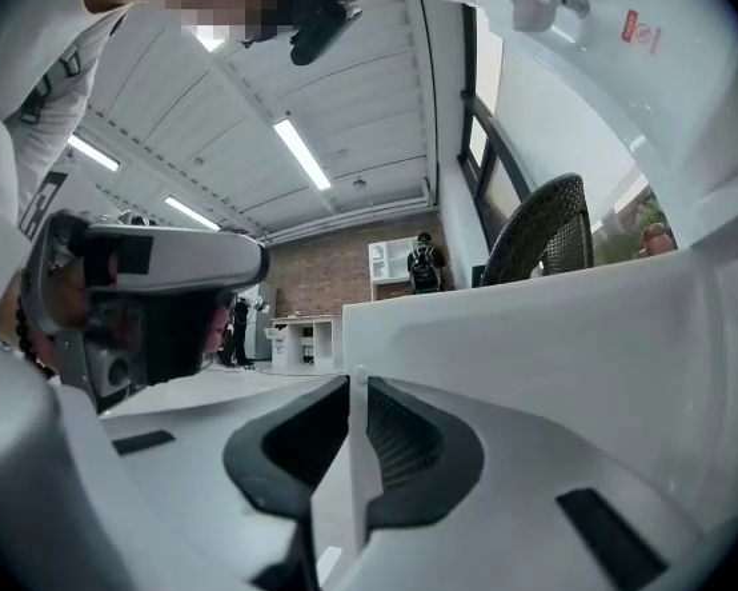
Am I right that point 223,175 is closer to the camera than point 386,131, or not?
no
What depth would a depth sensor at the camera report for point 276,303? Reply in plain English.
Around 3.76 m.
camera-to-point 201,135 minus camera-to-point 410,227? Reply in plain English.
That's about -1.66 m.
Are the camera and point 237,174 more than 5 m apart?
no
